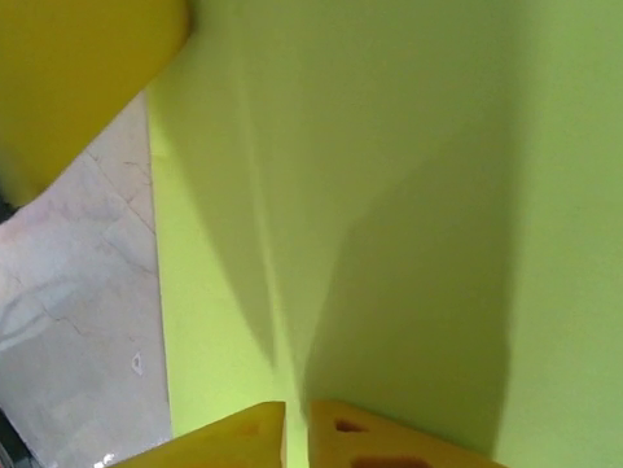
(1) Estimate the real-world distance between the point at <132, 243> and the point at <516, 104>. Use a full sentence.
Solution: The point at <516, 104> lies at a distance from the point at <132, 243> of about 0.095 m.
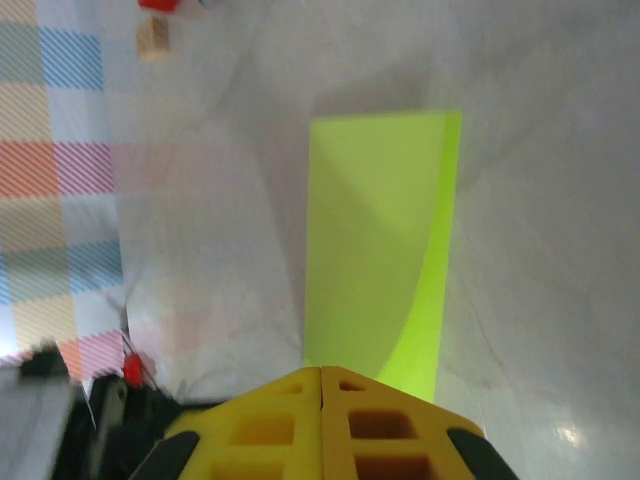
(2) Estimate the real-world distance between the point at <145, 433> and the point at <612, 376>. Use a full sentence.
Solution: The point at <612, 376> lies at a distance from the point at <145, 433> of about 0.185 m.
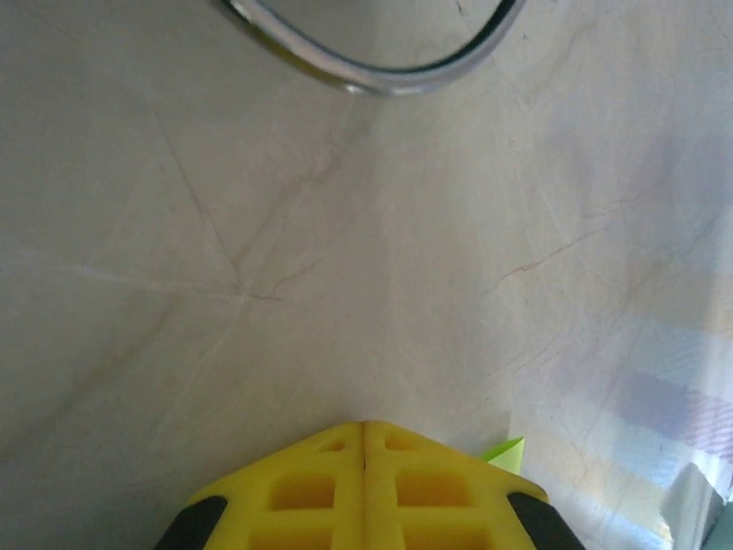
(3) Estimate the real-world distance between the point at <436, 191> and the point at <536, 450>. Use a full sentence.
Solution: The point at <536, 450> lies at a distance from the point at <436, 191> of about 0.109 m.
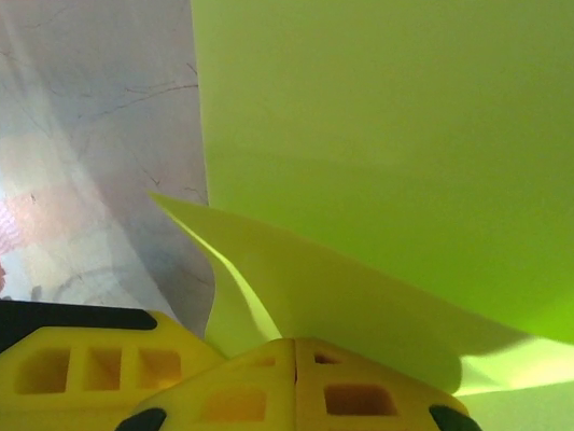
(4) Estimate the real-world distance between the point at <302, 99> and the point at <179, 329>. Use a full sentence.
Solution: The point at <179, 329> lies at a distance from the point at <302, 99> of about 0.068 m.
